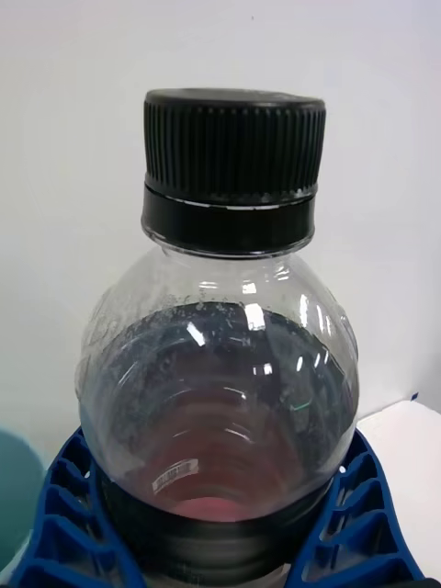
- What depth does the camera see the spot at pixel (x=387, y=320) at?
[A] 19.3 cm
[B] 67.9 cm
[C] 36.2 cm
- [B]
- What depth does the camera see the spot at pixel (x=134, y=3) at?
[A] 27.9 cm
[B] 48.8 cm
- [A]
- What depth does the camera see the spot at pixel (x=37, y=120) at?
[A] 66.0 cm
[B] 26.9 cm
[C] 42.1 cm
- [B]
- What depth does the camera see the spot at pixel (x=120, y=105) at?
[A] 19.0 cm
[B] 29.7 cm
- [B]
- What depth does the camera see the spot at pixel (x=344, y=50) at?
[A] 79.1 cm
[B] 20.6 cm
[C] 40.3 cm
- [C]
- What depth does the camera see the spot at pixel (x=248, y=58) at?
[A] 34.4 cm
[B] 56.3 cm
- [A]
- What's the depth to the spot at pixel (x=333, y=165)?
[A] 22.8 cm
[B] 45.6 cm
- [B]
